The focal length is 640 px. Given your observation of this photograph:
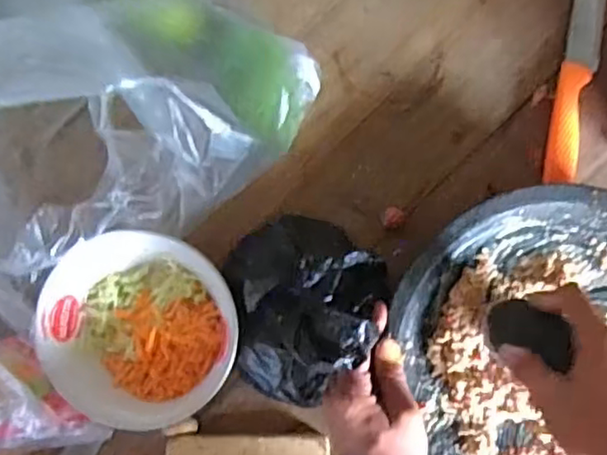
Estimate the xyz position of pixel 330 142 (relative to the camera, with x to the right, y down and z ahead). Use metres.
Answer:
(0.027, -0.070, 0.585)

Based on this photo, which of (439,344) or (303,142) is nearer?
(439,344)

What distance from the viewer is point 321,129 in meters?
0.586

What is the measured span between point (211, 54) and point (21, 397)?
0.312 metres

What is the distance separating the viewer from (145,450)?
0.580 m

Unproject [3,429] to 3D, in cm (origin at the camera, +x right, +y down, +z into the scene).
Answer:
(-25.1, 17.5, 56.4)

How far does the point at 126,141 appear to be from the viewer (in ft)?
1.731

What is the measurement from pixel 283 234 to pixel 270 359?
0.337 feet

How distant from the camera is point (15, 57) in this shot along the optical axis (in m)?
0.450

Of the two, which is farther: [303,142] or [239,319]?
[303,142]

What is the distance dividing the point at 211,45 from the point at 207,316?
20.7cm

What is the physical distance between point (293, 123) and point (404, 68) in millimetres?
119

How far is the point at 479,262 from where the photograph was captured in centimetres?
52.6

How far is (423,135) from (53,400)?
0.386m

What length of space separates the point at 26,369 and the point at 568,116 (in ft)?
1.642

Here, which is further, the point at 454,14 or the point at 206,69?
the point at 454,14

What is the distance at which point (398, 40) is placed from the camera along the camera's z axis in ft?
1.926

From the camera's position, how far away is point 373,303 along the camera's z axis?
1.710 feet

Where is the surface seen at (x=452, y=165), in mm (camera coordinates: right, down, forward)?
(134, -52, 573)

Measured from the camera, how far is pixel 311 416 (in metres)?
0.552

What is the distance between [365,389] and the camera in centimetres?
47.1
